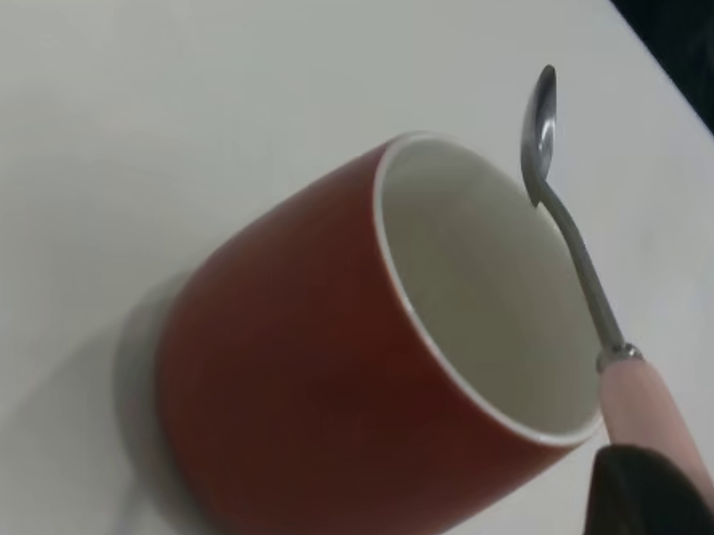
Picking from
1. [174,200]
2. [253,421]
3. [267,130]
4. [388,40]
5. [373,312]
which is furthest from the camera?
[388,40]

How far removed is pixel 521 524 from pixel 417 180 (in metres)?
0.15

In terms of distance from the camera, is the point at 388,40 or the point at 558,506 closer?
the point at 558,506

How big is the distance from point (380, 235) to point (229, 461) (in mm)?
72

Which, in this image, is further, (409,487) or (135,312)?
(135,312)

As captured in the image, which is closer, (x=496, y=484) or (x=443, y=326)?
(x=496, y=484)

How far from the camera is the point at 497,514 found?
1.083 ft

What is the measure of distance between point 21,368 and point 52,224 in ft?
0.15

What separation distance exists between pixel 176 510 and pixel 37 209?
88mm

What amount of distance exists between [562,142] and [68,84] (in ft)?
0.99

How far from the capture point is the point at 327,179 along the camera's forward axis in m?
0.23

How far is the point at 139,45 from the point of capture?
32.5 cm

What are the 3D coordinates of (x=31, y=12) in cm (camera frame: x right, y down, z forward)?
(-9.8, -7.7, 29.8)

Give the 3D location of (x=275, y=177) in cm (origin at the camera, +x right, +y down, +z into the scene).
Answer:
(-2.8, -3.1, 33.9)

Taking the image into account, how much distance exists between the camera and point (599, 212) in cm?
51.3

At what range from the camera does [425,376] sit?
0.20 metres

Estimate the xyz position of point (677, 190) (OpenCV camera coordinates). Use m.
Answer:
(0.193, -0.046, 0.609)

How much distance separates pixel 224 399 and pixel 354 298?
4.7 cm

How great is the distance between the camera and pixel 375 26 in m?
0.45

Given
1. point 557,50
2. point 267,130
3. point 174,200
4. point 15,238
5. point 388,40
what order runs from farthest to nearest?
1. point 557,50
2. point 388,40
3. point 267,130
4. point 174,200
5. point 15,238

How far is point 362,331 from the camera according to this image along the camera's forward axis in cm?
20.2

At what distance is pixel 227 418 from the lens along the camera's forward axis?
23.0 centimetres

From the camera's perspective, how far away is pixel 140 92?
0.31 metres
